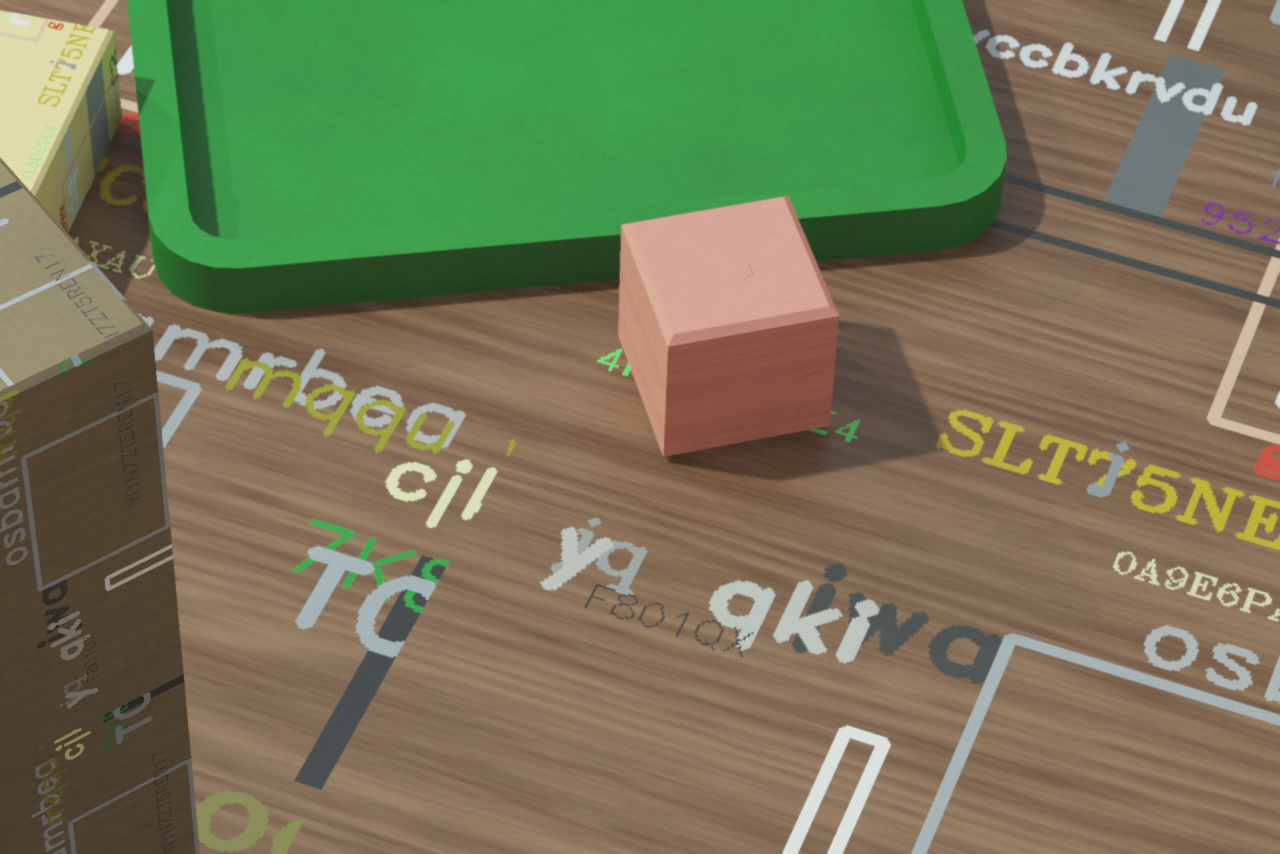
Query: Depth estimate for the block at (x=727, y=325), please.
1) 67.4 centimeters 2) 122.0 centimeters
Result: 1)
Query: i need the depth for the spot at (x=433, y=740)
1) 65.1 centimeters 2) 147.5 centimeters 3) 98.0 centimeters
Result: 1)
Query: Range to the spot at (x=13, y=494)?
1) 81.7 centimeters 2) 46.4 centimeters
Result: 2)
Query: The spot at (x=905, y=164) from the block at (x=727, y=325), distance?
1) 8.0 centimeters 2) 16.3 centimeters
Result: 1)
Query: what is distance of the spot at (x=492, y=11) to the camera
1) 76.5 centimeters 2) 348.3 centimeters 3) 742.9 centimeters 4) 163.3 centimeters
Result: 1)
